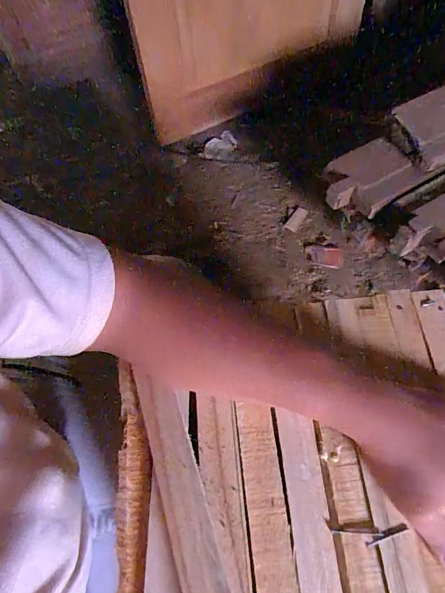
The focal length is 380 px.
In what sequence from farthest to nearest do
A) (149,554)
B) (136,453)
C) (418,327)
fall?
1. (418,327)
2. (136,453)
3. (149,554)

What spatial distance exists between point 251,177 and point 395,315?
1.994ft

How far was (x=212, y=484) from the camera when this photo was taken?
0.33 meters

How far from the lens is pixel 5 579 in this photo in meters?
0.29

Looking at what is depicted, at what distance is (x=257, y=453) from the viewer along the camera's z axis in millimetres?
342

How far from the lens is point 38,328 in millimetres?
279

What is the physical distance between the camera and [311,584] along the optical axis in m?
0.30

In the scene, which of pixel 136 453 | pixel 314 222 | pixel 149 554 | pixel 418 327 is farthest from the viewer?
pixel 314 222

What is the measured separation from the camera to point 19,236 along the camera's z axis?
0.899 feet

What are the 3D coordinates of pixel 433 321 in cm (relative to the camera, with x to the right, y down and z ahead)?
(21.5, 2.5, 39.0)

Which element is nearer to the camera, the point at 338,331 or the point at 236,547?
the point at 236,547

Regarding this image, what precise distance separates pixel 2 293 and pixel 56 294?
0.119 ft

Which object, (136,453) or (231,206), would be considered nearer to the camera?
(136,453)

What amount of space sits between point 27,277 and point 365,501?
0.32 meters

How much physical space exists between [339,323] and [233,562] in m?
0.23

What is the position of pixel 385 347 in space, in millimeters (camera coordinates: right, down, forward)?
(159, 49, 374)

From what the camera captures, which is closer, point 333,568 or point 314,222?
point 333,568

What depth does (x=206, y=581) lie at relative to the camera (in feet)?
0.92

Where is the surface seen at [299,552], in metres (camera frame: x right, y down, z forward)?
(0.062, 0.205, 0.307)

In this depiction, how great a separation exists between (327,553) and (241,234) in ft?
2.92

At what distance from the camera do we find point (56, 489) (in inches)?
14.38

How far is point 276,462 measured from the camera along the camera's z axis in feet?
1.11
